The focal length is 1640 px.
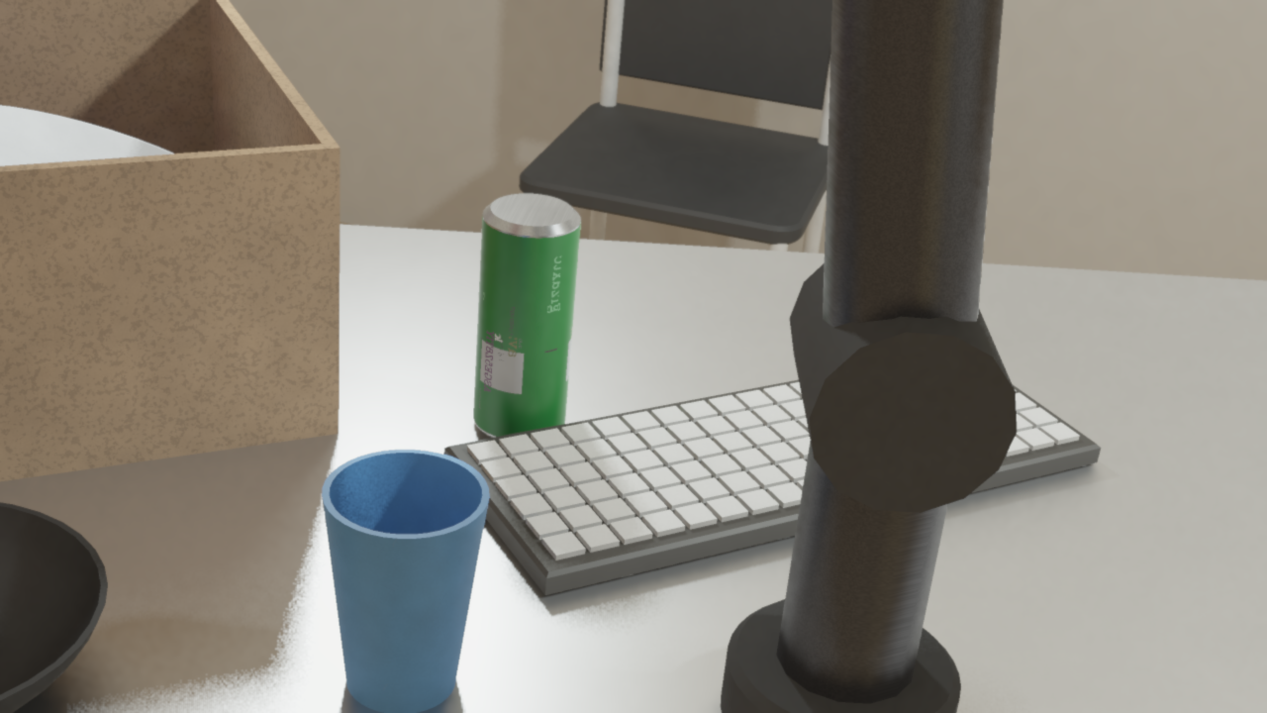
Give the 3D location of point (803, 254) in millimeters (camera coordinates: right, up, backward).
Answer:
(124, 74, -1199)

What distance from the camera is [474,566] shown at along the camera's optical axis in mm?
700

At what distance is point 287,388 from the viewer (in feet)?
2.931

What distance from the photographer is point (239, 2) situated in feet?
10.671

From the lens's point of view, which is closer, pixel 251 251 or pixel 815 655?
pixel 815 655

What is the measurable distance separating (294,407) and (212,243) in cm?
11.1

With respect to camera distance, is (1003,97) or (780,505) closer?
(780,505)

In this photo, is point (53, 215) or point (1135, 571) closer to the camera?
point (53, 215)

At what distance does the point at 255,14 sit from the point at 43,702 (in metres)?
2.727

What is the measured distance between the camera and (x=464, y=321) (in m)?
1.057

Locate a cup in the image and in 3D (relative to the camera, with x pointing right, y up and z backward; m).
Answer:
(403, 575), at (-0.094, -0.090, -0.672)

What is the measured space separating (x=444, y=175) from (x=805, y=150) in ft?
2.942

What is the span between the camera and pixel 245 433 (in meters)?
0.895

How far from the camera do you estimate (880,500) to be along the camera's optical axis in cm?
63.2

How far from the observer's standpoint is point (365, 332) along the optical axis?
1032 mm

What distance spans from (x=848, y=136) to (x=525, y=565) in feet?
1.043

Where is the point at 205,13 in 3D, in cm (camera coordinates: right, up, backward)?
(-28.1, 22.5, -107.6)

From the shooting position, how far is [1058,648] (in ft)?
2.624
